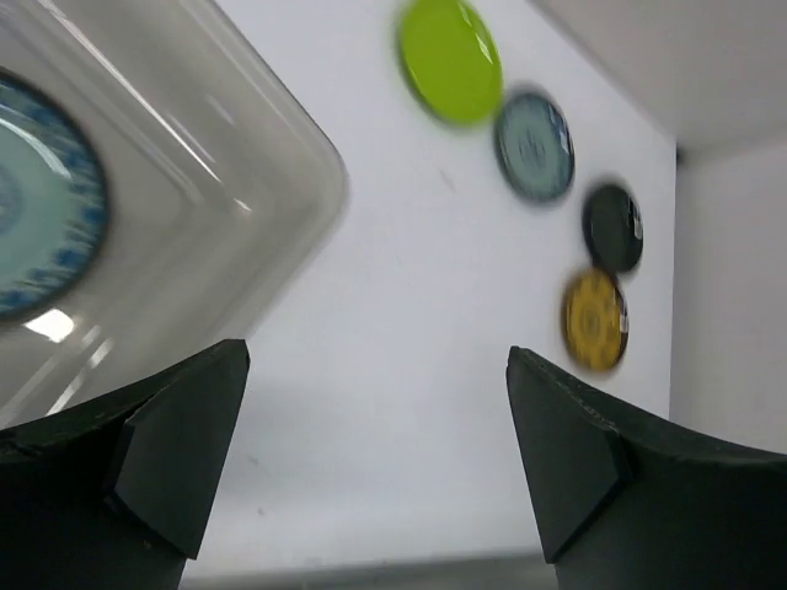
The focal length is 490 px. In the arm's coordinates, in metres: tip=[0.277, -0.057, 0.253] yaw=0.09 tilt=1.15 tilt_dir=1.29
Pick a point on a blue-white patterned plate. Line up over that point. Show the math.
Blue-white patterned plate: at (53, 183)
Spot straight below the gripper: (171, 357)
Offset right in the image ≈ -0.079 m
Offset up in the image ≈ 0.107 m
Image right, in the arm's axes = (cos(yaw), sin(yaw)) = (cos(0.09), sin(0.09)) = (0.996, 0.090)
Image up, in the arm's axes = (-sin(yaw), cos(yaw)) = (-0.090, 0.996)
Move = offset right × image right + offset up × image up = -0.079 × (0.996, 0.090) + 0.107 × (-0.090, 0.996) = (-0.088, 0.099) m
Target = tip + move = (0.277, -0.057) + (-0.088, 0.099) = (0.189, 0.042) m
Length of the move = √((-0.088)² + 0.099²) = 0.132 m
Already lined up (within 0.02 m)? 0.132 ≥ 0.02, so no
